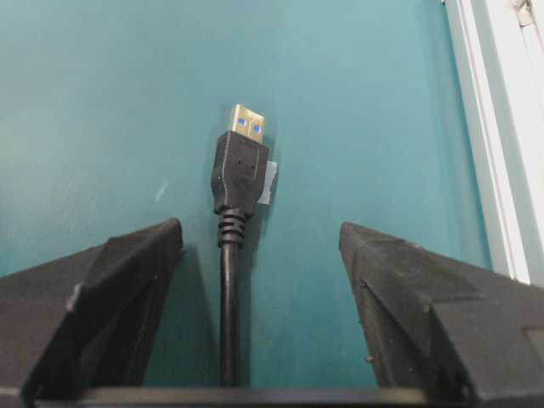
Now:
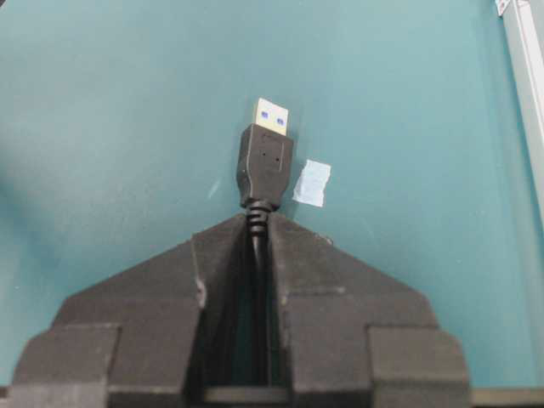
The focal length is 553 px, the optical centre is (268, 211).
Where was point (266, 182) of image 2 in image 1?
moved
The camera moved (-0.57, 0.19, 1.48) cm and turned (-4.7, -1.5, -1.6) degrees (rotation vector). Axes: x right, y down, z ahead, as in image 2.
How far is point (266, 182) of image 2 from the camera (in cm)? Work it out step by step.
Match in image 1: it moved, so can't triangulate
Depth by eye ≈ 16.0 cm
